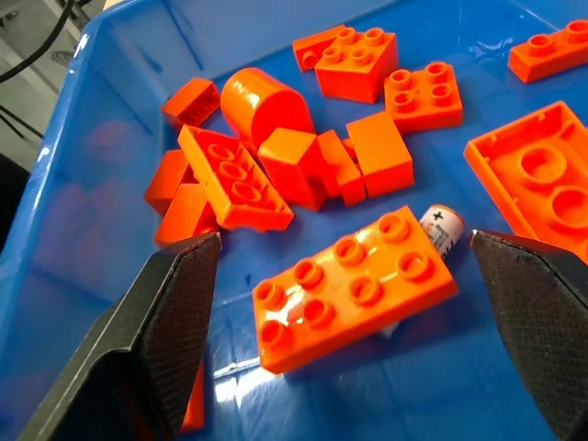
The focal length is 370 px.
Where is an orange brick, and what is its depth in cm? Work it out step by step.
Position in the image: (355, 288)
Edges: (258, 335), (433, 247)
Apparent span = √((433 − 258)² + (335 − 247)²) = 196 px
True span ≈ 6.0 cm
Depth = focal length × true span ÷ apparent span = 370 × 6.0 ÷ 196 = 11.3 cm
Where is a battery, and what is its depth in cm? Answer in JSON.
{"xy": [443, 227], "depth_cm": 11.9}
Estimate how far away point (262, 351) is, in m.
0.112
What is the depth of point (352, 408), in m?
0.109
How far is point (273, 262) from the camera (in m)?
0.147
